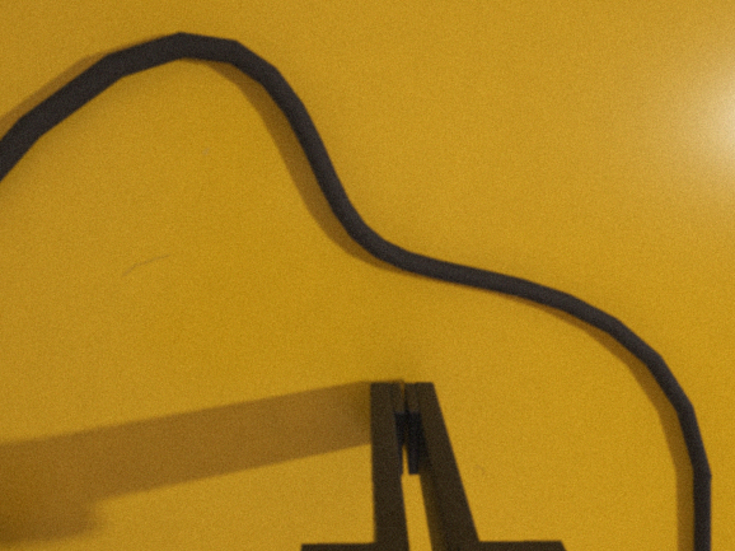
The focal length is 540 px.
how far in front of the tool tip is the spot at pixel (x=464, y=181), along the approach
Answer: 0.6 centimetres
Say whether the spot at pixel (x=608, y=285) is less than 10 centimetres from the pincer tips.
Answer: yes
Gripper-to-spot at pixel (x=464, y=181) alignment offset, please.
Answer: right by 1.4 centimetres, up by 5.7 centimetres
